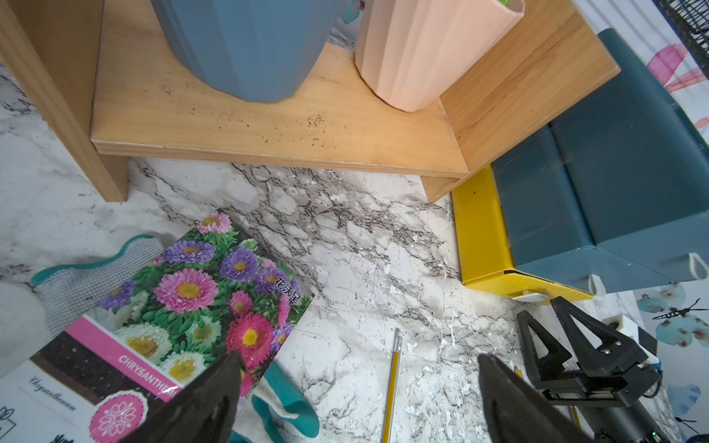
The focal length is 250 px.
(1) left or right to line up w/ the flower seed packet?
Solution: Left.
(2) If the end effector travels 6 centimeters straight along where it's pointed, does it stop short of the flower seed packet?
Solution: Yes.
